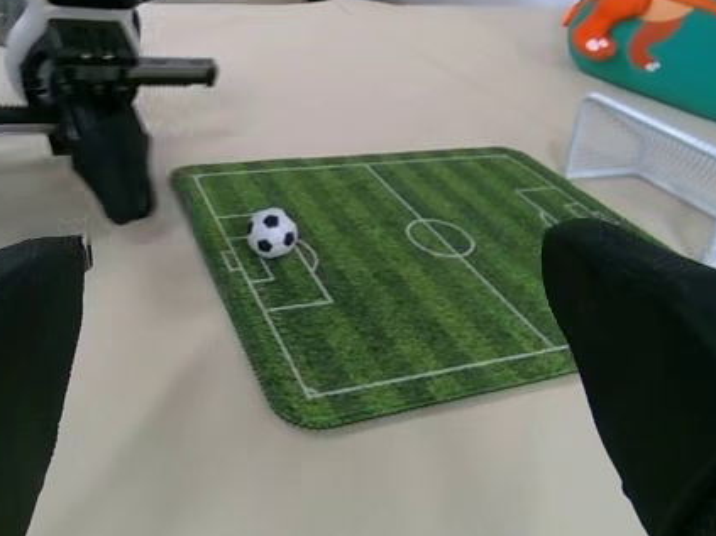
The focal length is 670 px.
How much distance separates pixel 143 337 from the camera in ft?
0.80

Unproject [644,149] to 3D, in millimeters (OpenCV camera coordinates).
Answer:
(170, -71, 407)

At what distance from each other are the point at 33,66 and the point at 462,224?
230 mm

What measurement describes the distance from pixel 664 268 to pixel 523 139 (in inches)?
15.90

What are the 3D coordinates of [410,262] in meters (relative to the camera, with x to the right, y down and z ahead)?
(0.024, -0.003, 0.310)

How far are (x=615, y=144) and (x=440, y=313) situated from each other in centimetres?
22.1

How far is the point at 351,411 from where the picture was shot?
226 millimetres

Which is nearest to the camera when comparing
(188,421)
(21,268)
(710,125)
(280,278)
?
(21,268)

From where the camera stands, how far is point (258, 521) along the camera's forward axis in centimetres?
18.6

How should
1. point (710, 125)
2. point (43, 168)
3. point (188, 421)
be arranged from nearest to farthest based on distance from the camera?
point (188, 421), point (43, 168), point (710, 125)

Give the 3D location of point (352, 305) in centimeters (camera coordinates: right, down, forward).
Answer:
(-0.2, 1.5, 27.7)

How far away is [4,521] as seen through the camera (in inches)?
2.85

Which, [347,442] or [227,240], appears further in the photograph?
[227,240]

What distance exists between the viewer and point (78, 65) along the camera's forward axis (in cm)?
28.9

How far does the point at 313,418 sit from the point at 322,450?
0.48 inches

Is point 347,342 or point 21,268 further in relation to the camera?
point 347,342

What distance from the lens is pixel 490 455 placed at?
220 millimetres

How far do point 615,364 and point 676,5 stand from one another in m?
0.59

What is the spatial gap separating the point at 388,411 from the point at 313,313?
0.06 metres

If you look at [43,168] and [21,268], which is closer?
[21,268]

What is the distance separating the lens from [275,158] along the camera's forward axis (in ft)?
1.27

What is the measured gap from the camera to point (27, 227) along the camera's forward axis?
290 millimetres

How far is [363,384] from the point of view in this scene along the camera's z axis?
9.37 inches
